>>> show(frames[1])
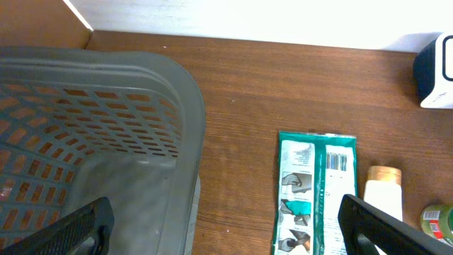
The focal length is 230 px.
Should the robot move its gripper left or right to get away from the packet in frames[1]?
left

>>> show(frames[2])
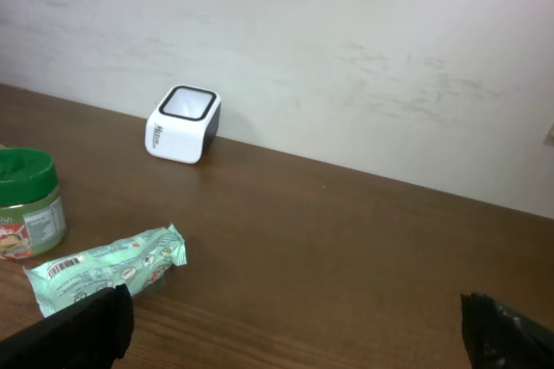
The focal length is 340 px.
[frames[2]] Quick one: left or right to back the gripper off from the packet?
right

